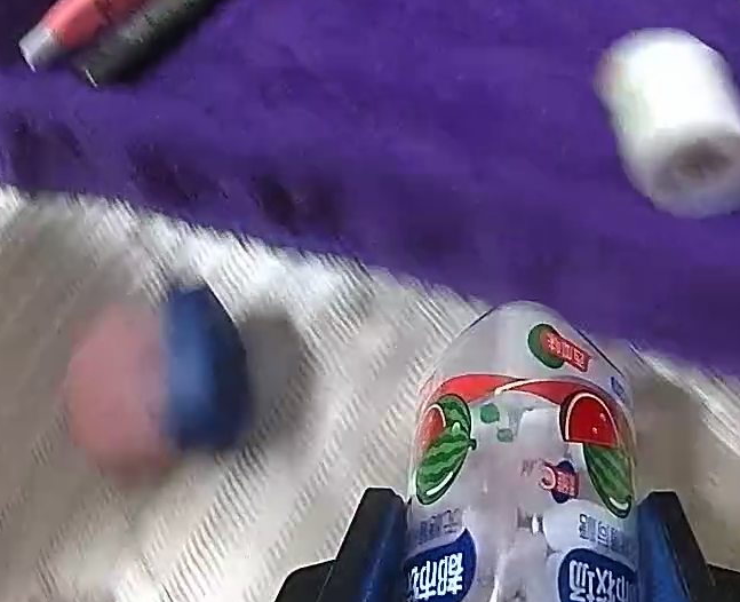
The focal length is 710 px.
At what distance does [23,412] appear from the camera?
15.5 centimetres

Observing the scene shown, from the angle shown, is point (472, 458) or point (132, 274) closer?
point (472, 458)

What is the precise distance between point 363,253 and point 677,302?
0.215 feet

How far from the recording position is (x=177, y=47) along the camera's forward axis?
0.217m

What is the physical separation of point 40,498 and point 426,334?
0.094m

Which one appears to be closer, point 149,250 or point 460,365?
point 460,365

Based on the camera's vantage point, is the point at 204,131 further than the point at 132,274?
No

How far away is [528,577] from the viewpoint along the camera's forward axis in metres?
0.088

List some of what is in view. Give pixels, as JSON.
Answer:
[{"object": "clear candy bottle", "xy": [518, 421]}]

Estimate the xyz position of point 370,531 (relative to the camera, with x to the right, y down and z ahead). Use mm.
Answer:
(-1, 34, 100)

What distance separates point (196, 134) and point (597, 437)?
9.9 cm

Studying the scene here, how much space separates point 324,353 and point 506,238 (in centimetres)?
4.9

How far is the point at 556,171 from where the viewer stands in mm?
161

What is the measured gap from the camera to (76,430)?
13.2 cm

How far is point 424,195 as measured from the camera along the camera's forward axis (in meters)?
0.123

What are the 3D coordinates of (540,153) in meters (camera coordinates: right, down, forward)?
(0.040, -0.036, 0.165)

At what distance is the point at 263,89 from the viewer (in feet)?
0.643

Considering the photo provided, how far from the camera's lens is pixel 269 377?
14.8 cm
